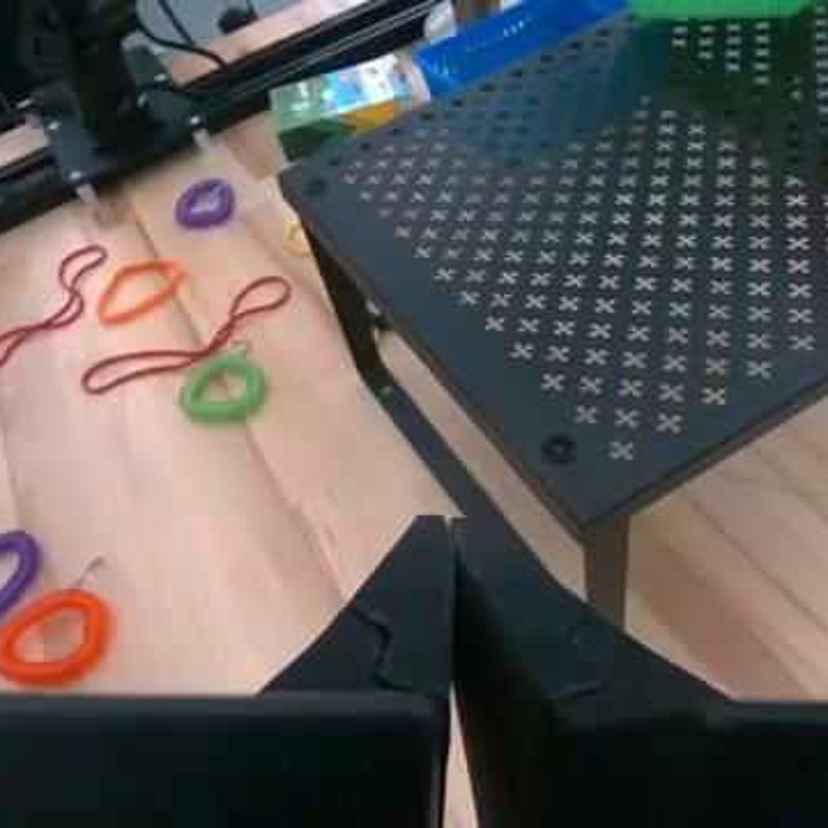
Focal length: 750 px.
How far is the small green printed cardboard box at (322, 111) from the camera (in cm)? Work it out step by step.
Physical size ≈ 10.7 cm
Edges: (277, 127), (408, 83)
Size in pixels = √((408 − 277)² + (127 − 83)²) = 138 px
Distance = focal length × physical size / size in pixels = 750 × 10.7 / 138 = 58.2 cm
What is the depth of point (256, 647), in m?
0.339
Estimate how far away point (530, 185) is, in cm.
28.7
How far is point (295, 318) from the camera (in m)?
0.474
